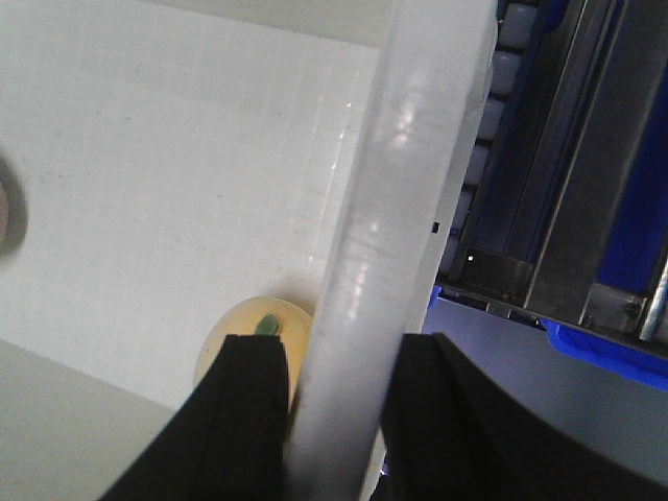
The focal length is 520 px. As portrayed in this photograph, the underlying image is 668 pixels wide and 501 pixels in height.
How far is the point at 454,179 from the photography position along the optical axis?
22.6cm

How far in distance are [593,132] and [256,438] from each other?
32.1 cm

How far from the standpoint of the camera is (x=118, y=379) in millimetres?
366

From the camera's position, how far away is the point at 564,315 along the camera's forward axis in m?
0.34

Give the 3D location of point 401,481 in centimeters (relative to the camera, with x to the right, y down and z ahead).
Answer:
(1.1, 3.9, 8.2)

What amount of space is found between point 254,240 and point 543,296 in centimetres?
19.3

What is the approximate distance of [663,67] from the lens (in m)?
0.31

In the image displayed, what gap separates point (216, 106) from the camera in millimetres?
334

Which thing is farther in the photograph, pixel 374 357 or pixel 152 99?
pixel 152 99

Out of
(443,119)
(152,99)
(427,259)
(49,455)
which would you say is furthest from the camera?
(152,99)

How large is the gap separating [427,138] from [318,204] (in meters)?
0.24

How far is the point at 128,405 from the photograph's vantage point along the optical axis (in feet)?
1.17

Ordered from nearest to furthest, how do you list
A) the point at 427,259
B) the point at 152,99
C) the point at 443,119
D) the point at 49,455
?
the point at 443,119 → the point at 427,259 → the point at 49,455 → the point at 152,99

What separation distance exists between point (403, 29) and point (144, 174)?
0.997 ft

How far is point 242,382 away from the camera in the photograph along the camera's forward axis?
0.09 m

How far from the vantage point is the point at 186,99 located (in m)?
0.34

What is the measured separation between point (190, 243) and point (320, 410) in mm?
275

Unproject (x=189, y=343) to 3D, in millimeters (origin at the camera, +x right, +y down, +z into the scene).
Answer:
(-96, 74, 348)

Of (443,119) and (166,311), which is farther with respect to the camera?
(166,311)

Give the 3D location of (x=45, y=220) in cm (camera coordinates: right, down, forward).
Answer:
(-20.6, -1.0, 37.4)

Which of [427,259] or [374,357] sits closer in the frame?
[374,357]

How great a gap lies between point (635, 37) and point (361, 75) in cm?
16.7

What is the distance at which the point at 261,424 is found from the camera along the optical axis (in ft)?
0.27
